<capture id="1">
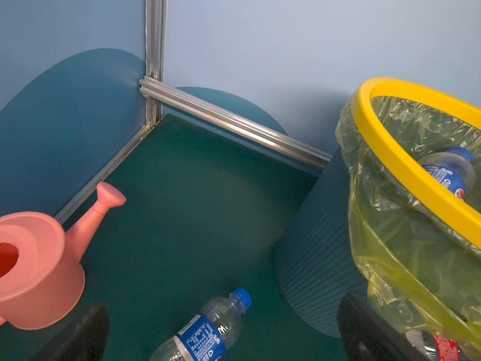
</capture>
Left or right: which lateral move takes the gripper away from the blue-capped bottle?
Left
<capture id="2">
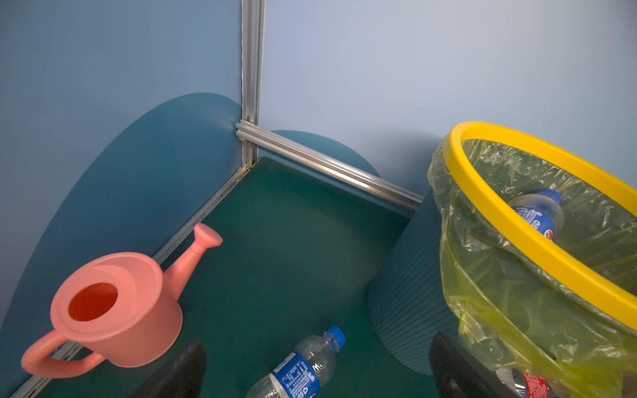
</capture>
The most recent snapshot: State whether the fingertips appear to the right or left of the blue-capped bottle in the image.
Left
